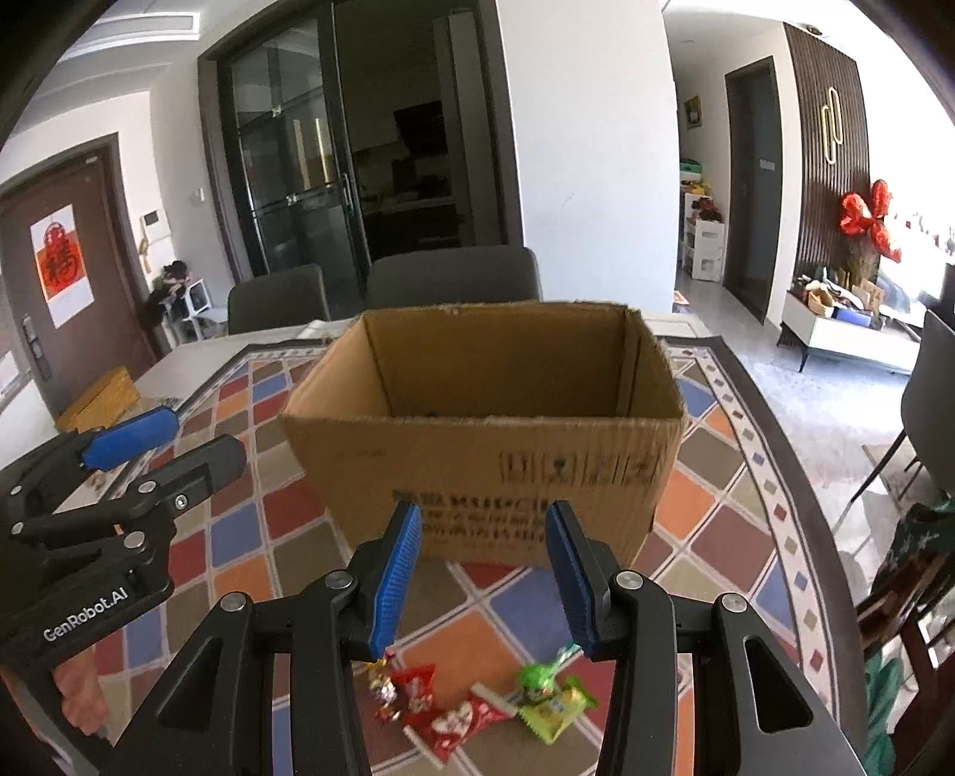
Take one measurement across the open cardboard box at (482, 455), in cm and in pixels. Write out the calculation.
Real size: about 20.1 cm
Edges: (482, 562), (484, 303)
Apparent size = sqrt((484 - 482)^2 + (562 - 303)^2) = 259 px
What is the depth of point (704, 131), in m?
2.326
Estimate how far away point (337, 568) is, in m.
0.275
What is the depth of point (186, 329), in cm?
162.1
